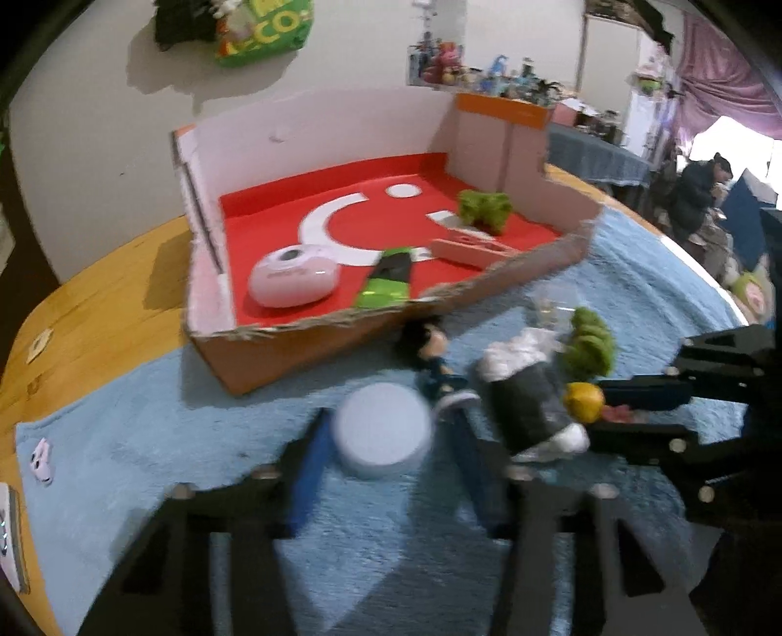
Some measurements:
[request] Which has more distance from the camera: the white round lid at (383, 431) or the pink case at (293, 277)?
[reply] The pink case
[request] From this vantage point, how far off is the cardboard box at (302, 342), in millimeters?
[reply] 113 mm
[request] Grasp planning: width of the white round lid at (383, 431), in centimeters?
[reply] 3.9 cm
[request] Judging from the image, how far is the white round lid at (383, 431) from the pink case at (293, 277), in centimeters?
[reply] 9.0 cm
